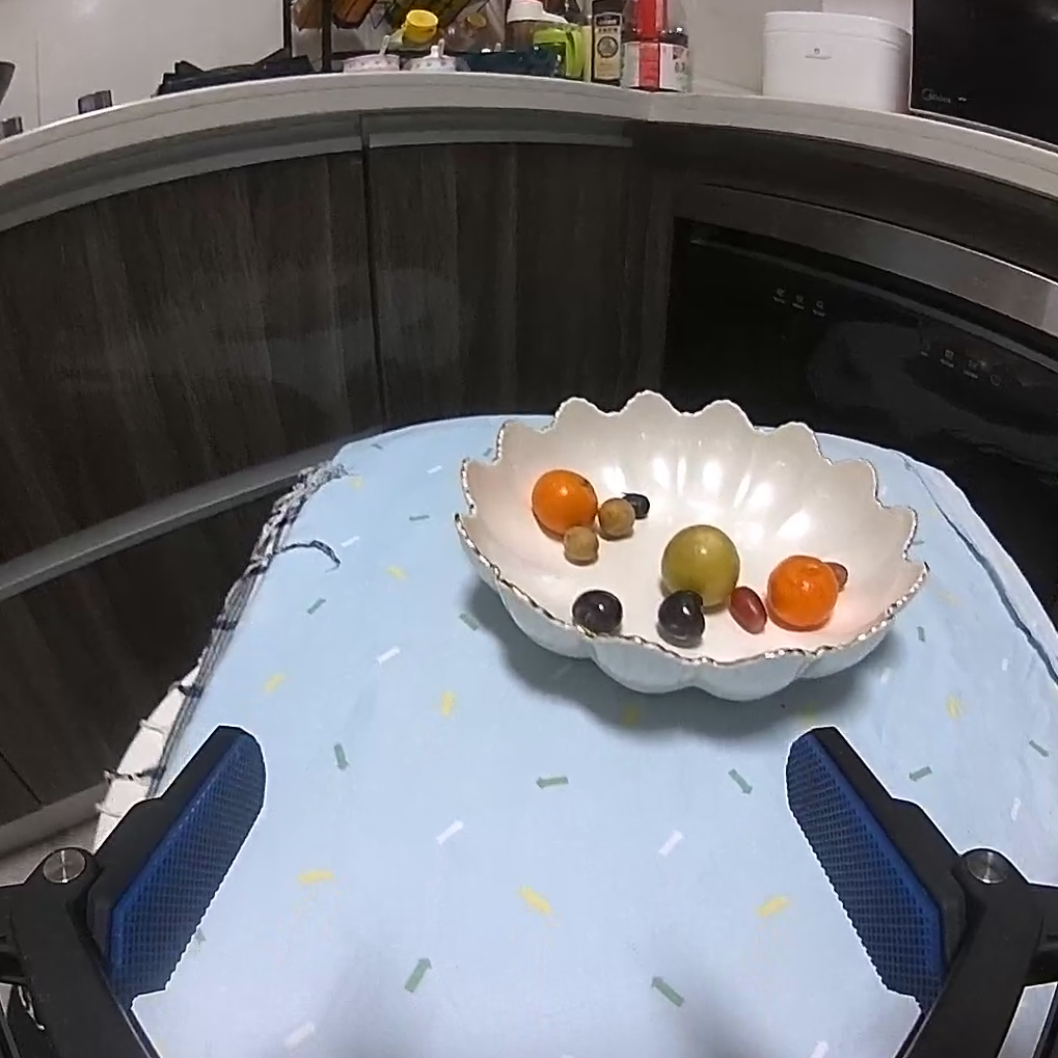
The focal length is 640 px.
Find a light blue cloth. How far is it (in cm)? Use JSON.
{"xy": [523, 928], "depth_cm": 22.5}
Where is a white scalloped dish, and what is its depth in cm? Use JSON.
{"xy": [766, 488], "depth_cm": 44.7}
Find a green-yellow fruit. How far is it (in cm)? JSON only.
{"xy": [702, 563], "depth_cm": 35.6}
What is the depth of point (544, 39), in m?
0.72
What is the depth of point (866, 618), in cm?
32.9
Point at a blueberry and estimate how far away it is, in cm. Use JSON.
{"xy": [679, 615], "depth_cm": 34.4}
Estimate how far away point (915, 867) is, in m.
0.07
